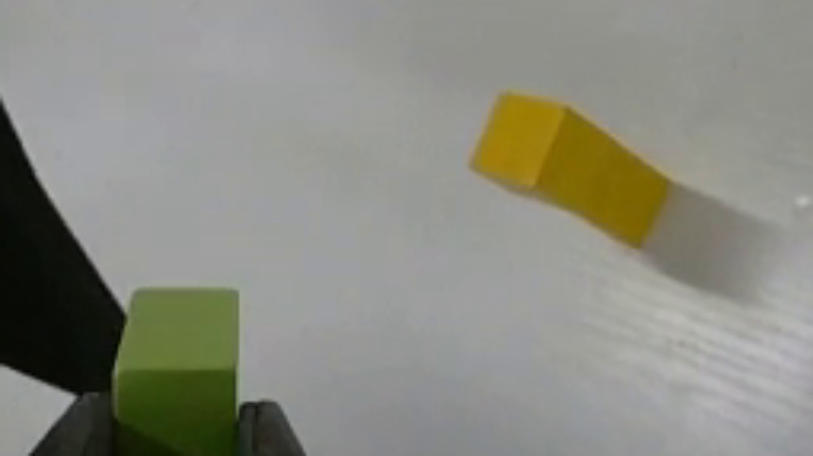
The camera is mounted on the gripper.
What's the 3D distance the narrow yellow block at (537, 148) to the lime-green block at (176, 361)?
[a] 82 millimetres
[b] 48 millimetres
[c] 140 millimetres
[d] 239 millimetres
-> d
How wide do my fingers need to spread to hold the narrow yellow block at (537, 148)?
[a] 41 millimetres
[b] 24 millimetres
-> b
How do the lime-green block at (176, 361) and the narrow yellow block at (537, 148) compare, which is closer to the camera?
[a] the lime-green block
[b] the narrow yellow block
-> a
